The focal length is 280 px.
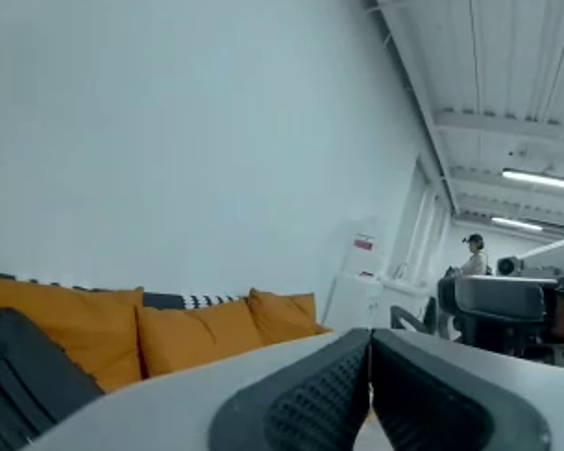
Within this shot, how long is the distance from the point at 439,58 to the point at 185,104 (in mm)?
2115

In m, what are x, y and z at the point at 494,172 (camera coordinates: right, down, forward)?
(3.106, -0.748, 3.285)

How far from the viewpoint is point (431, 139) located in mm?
2973

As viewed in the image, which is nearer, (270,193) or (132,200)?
(132,200)

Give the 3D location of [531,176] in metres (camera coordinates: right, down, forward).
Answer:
(2.876, -0.530, 2.380)

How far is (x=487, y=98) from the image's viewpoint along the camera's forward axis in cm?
201.4

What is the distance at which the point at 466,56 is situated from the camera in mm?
1667

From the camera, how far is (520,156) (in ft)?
8.425

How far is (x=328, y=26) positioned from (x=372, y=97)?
0.702 m

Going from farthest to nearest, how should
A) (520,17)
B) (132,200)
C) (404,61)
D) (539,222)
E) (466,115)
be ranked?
(539,222) > (466,115) > (404,61) > (520,17) > (132,200)

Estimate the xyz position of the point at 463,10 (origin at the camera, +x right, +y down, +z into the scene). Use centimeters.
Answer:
(114.2, -148.0, 129.0)

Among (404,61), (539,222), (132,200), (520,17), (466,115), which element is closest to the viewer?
(132,200)

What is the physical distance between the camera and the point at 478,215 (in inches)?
164.91

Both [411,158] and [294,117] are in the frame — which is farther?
[411,158]

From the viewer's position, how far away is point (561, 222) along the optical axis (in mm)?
3093

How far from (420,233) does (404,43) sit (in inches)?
112.68

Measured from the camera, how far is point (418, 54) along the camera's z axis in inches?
74.57

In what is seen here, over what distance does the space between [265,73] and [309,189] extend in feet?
2.210

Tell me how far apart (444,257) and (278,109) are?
14.518 ft

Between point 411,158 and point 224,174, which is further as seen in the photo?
point 411,158

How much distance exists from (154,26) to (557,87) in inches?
109.05

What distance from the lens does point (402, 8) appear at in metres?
1.490

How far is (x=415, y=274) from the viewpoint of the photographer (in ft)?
12.536
